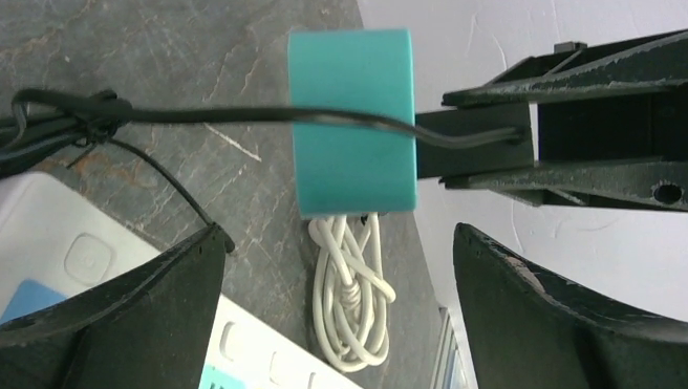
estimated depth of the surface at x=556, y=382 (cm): 7.8
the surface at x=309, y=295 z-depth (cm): 34.6
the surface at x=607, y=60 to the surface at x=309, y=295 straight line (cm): 25.2
